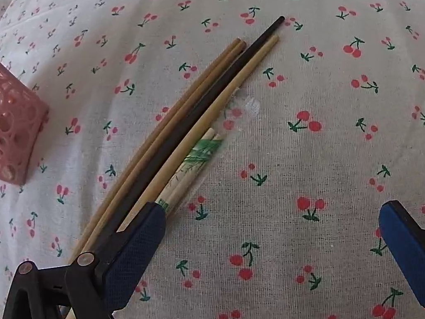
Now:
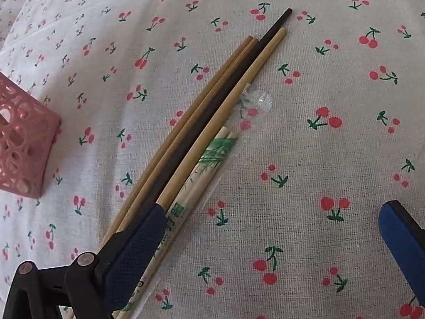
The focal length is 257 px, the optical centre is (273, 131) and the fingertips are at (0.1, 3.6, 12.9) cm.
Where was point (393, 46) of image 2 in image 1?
[376, 56]
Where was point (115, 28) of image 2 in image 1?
[107, 21]
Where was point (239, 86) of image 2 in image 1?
[228, 89]
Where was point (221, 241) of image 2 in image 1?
[200, 236]
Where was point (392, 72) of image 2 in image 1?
[374, 81]
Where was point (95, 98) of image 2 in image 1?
[84, 90]
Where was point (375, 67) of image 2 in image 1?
[357, 76]
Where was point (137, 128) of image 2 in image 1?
[123, 121]
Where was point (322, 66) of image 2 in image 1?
[305, 72]
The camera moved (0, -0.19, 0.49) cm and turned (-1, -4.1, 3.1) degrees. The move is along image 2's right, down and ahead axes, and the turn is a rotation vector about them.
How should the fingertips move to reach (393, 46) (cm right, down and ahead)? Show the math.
In image 1: (376, 56)
Lens distortion: too large to triangulate
Estimated depth ≈ 14.3 cm
Right of the camera ≈ 7.6 cm
Down from the camera ≈ -5.3 cm
Offset = (right, down, depth) - fingertips = (7.6, -5.3, 14.3) - (0.1, 3.6, 12.9) = (7.5, -8.9, 1.4) cm
Between the fingers? no
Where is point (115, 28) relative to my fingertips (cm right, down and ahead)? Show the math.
In image 1: (107, 21)
Lens distortion: too large to triangulate
Estimated depth ≈ 17.1 cm
Right of the camera ≈ -13.2 cm
Down from the camera ≈ -8.6 cm
Offset = (right, down, depth) - fingertips = (-13.2, -8.6, 17.1) - (0.1, 3.6, 12.9) = (-13.3, -12.2, 4.2) cm
Between the fingers? no
